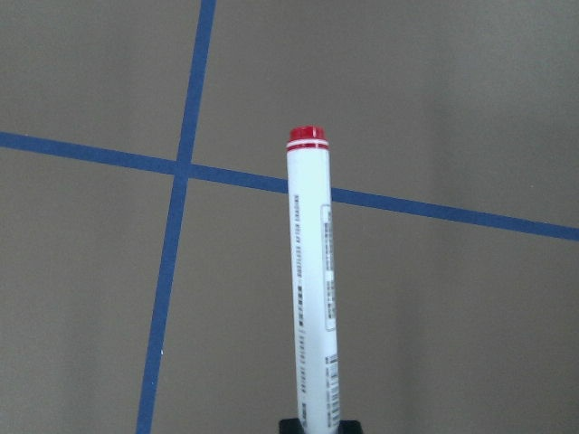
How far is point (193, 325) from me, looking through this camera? Around 11.6 inches
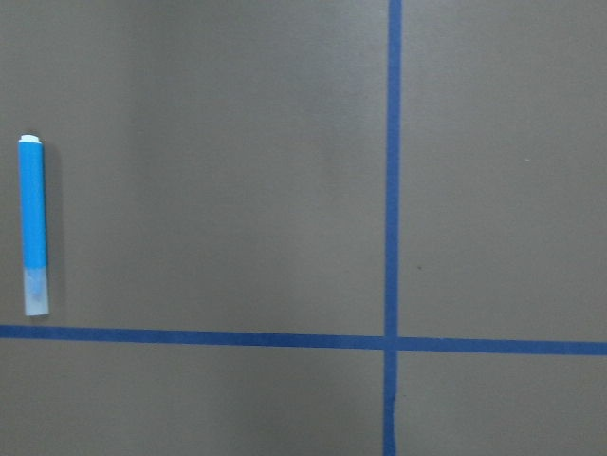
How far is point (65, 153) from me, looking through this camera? Around 13.3 inches
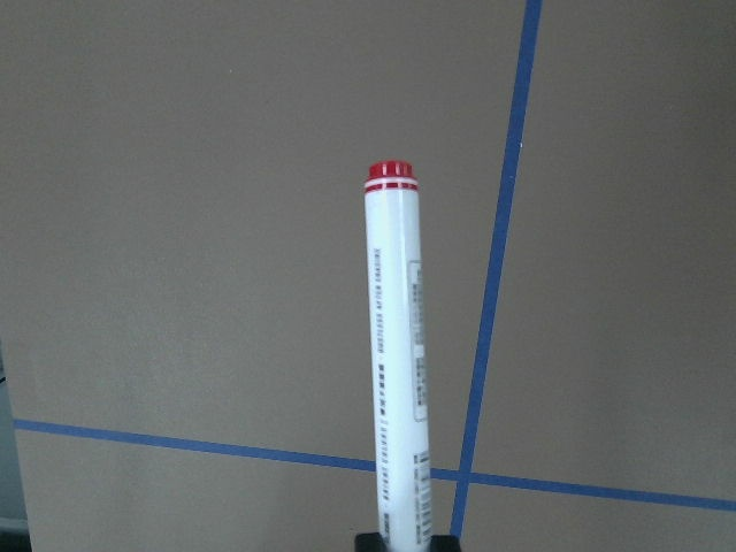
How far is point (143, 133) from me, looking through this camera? Around 15.1 inches
